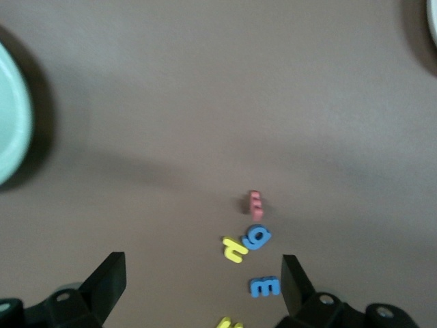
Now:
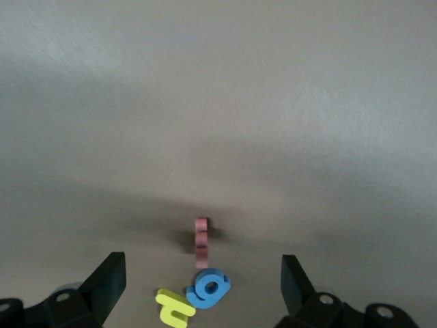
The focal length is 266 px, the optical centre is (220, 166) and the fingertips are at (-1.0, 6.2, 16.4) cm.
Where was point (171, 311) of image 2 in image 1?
[232, 250]
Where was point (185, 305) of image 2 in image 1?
[241, 247]
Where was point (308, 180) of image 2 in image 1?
[324, 169]
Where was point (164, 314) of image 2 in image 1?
[227, 252]
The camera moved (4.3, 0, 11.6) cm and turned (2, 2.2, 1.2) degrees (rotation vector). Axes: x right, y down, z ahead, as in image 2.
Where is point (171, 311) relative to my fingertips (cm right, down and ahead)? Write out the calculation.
Match in image 1: (232, 250)
Lens distortion: small
With the camera's turn undone = (232, 250) rotated by (-2, -2.2, -1.2) degrees = (224, 260)
Disparity in x = 224 − 171 = 53 px
Pixels from centre = 224 − 220 = 4 px
Depth = (focal length × move right − pixels from centre × move ahead) / disparity = (266 × 4.3 − 4 × 11.6) / 53 = (1143.8 − 46.4) / 53 = 1097.4 / 53 = 20.7 cm
Right of the camera = (x − centre x) × depth / focal length = (171 − 220) × 20.7 / 266 = -3.8 cm
Down from the camera = (y − centre y) × depth / focal length = (311 − 166) × 20.7 / 266 = 11.3 cm
From the fingertips = (right, down, depth) − fingertips = (-3.8, 11.3, 20.7) − (-1.0, 6.2, 16.4) = (-2.8, 5.1, 4.3) cm
Between the fingers? no
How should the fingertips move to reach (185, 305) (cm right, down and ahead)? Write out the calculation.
Match in image 1: (241, 247)
Lens distortion: small
With the camera's turn undone = (241, 247) rotated by (-2, -2.2, -1.2) degrees = (233, 257)
Disparity in x = 233 − 185 = 48 px
Pixels from centre = 233 − 220 = 13 px
Depth = (focal length × move right − pixels from centre × move ahead) / disparity = (266 × 4.3 − 13 × 11.6) / 48 = (1143.8 − 150.8) / 48 = 993 / 48 = 20.7 cm
Right of the camera ≈ -2.8 cm
Down from the camera ≈ 11.0 cm
From the fingertips = (right, down, depth) − fingertips = (-2.8, 11.0, 20.7) − (-1.0, 6.2, 16.4) = (-1.8, 4.8, 4.3) cm
Between the fingers? no
